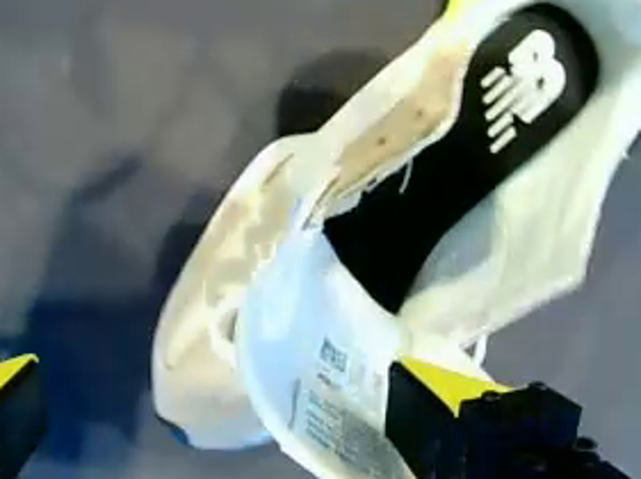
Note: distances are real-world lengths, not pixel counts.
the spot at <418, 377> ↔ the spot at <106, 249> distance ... 19.9cm.
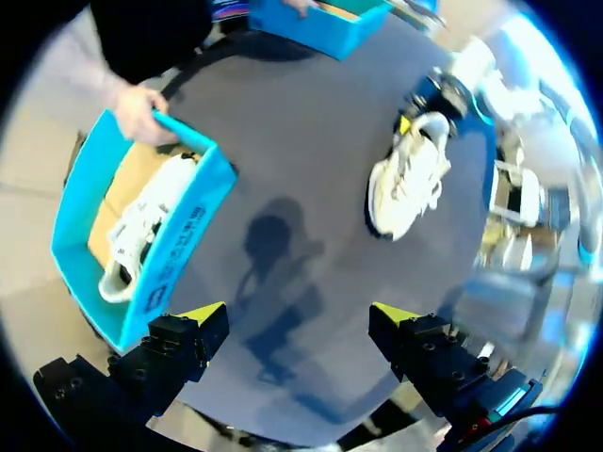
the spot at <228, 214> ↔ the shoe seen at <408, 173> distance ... 32.4cm.
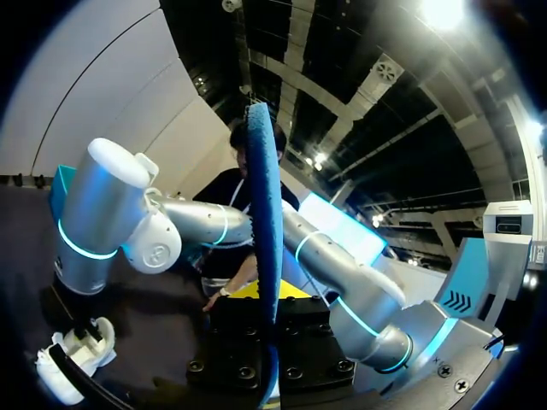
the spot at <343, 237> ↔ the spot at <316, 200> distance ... 53.6cm.
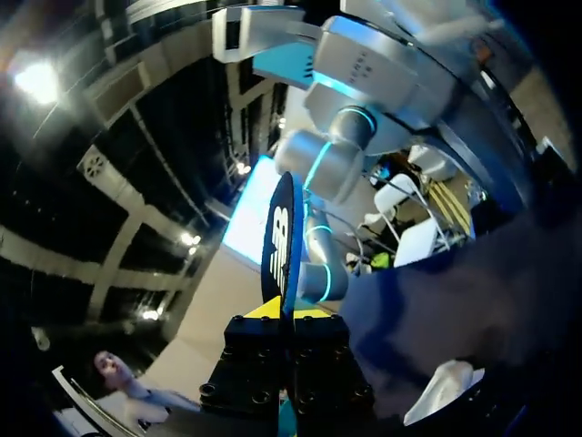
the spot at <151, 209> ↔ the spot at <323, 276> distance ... 457.8cm.
